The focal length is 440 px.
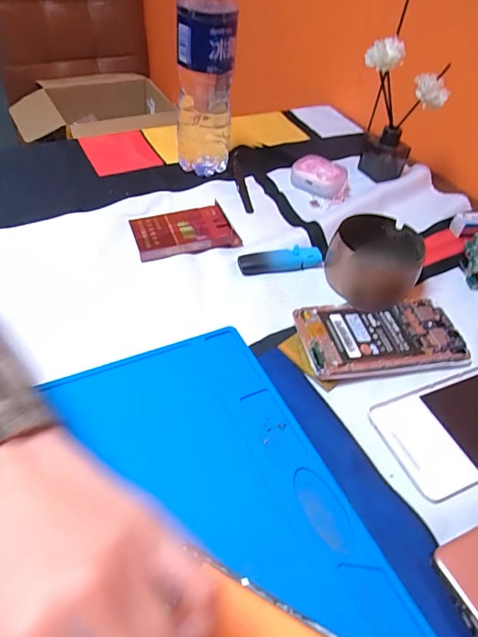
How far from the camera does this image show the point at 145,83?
4.130 ft

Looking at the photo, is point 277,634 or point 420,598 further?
point 420,598

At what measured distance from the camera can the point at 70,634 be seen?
0.404 feet

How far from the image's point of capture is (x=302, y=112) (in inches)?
28.13

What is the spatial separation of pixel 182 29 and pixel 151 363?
0.338 meters

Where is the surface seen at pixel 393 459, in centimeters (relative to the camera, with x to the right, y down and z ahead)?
(10.9, 9.9, 30.9)

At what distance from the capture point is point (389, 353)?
361 millimetres

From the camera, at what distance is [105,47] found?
1.219 m

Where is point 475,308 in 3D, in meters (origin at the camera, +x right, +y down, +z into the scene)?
(0.229, -0.010, 0.426)

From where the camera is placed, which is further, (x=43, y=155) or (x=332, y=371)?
(x=43, y=155)

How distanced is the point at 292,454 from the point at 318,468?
0.019 meters

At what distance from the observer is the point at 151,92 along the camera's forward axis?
4.141 ft

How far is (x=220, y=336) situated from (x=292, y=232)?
16.9 cm

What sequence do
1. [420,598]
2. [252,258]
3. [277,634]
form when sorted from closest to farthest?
[277,634] < [420,598] < [252,258]

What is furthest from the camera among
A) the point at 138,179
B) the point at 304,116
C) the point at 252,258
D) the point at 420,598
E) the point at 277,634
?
the point at 304,116

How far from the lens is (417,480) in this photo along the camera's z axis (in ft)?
0.979

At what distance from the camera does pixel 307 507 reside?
0.279 meters

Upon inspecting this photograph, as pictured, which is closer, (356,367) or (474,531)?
(474,531)

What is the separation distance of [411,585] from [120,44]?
1.402 meters

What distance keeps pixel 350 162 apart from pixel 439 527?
0.486 metres

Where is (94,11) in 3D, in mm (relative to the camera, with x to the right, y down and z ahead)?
(-378, -805, 1150)

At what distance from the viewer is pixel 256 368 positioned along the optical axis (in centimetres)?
35.2

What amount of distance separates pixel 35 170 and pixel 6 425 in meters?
0.458
